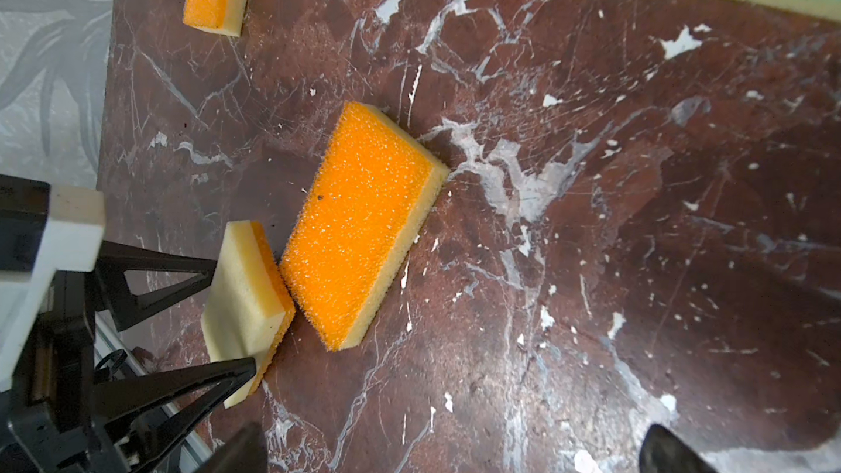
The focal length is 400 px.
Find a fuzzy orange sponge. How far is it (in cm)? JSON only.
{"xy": [378, 179], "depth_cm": 20.4}
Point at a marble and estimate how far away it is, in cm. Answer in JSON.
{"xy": [718, 245], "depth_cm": 13.5}
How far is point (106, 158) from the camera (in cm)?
53.5
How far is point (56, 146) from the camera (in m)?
0.566
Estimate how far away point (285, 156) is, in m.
0.288
